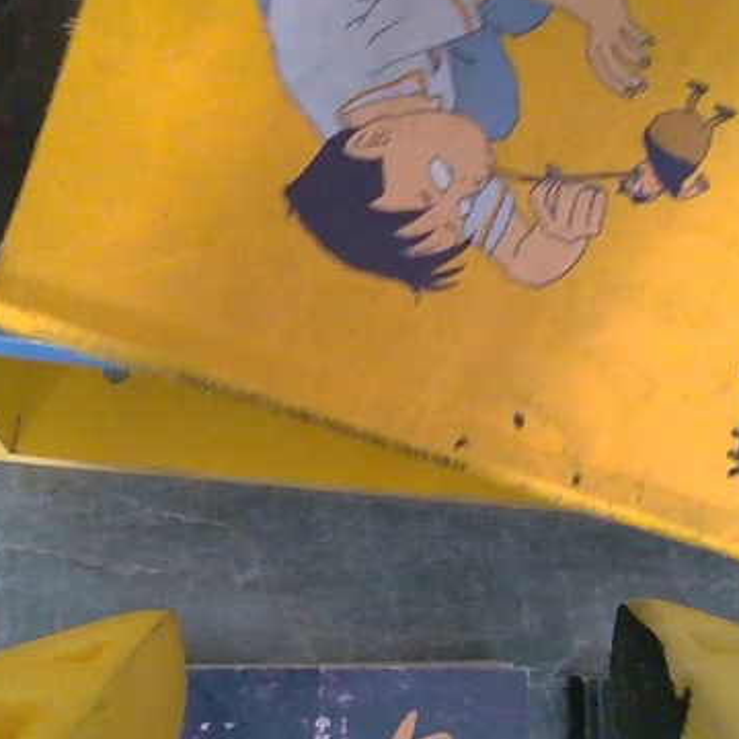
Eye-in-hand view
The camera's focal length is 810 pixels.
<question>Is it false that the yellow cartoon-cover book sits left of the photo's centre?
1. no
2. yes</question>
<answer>2.</answer>
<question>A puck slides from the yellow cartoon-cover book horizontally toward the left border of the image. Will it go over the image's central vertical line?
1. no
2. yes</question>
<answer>2.</answer>
